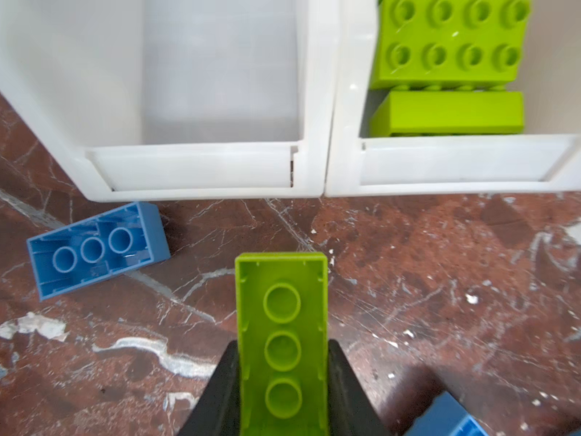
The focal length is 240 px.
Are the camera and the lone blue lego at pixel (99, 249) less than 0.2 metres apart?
yes
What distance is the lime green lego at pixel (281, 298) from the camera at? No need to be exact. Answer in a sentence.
The depth is 0.09 metres.
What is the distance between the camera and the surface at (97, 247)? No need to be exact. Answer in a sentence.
It's roughly 0.13 metres from the lens.
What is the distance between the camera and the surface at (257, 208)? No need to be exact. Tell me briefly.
Close to 0.15 metres.
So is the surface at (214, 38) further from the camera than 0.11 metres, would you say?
yes
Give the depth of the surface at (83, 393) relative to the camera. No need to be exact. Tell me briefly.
About 0.15 metres.
